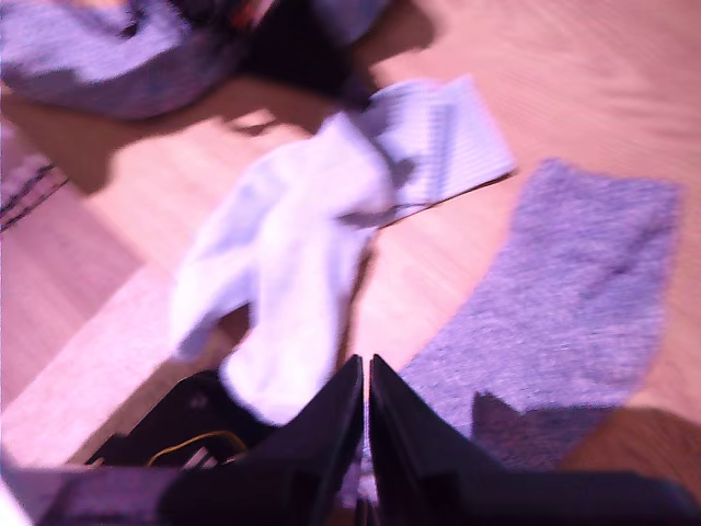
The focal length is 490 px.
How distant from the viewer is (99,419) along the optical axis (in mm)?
281

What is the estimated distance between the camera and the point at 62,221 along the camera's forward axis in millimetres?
328

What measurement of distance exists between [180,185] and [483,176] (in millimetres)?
194

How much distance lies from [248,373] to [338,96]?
6.13 inches

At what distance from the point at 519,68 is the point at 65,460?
35.9 centimetres

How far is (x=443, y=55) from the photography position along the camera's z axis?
1.089ft

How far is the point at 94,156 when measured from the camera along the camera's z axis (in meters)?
0.34

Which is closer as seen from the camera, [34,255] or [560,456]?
[560,456]

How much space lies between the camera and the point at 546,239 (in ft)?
0.91

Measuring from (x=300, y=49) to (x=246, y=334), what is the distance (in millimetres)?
158

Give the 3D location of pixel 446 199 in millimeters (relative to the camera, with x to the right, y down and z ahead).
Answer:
(54, -40, 303)

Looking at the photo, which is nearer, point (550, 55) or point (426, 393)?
point (426, 393)

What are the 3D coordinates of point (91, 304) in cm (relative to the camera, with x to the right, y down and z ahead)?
(-16.4, 2.4, 30.8)

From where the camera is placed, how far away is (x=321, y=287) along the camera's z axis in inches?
11.46

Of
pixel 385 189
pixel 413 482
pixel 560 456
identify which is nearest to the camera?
pixel 413 482

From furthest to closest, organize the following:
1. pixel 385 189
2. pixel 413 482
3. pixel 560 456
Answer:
pixel 385 189 → pixel 560 456 → pixel 413 482

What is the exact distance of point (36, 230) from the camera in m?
0.33

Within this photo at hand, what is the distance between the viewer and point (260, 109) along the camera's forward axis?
0.34 meters

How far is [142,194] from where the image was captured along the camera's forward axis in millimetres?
326

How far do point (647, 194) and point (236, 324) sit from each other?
0.776ft

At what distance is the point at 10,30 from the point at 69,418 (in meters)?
0.28

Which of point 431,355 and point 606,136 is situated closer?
point 431,355

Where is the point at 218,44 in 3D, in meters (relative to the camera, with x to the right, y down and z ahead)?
(-0.095, -0.151, 0.340)
